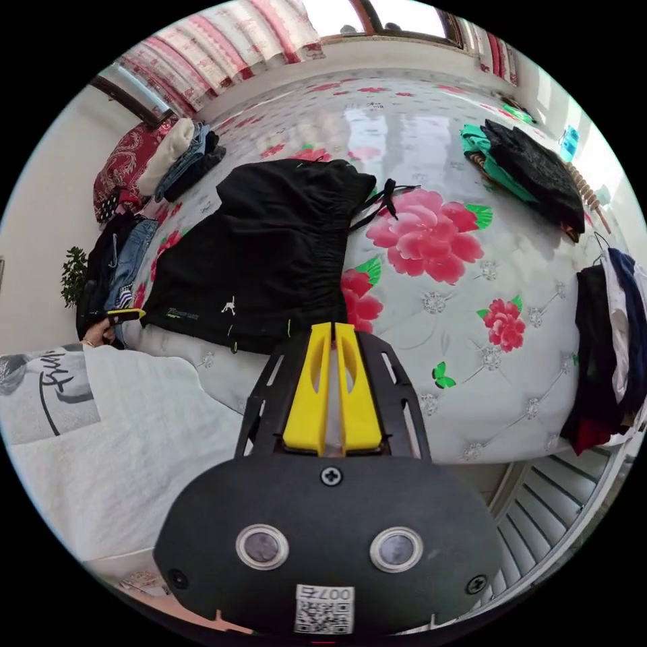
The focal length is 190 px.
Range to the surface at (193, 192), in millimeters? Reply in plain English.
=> Judging by eye, the surface at (193, 192) is 497 millimetres from the camera.
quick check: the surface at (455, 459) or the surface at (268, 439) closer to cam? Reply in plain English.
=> From the camera's viewpoint, the closer of the surface at (455, 459) and the surface at (268, 439) is the surface at (268, 439).
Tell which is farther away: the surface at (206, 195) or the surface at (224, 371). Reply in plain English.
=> Checking the surface at (206, 195) against the surface at (224, 371), the farther from the camera turns out to be the surface at (206, 195).
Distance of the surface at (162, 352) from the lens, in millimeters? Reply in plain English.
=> Looking through the camera, the surface at (162, 352) is about 356 millimetres away.
